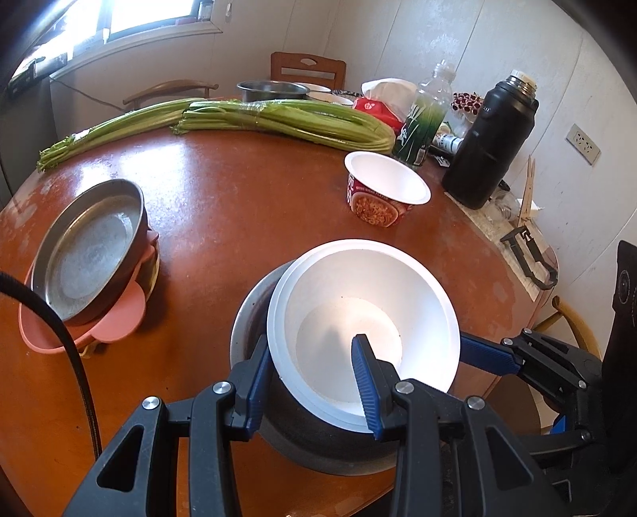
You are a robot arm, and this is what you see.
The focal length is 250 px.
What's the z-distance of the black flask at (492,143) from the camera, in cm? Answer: 28
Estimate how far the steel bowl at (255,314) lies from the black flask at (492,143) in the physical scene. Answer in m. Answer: 0.43
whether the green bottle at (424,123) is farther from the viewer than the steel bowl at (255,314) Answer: Yes
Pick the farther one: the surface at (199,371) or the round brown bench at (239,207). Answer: round brown bench at (239,207)
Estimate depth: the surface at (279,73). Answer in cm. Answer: 85
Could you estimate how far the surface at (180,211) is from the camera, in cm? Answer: 23
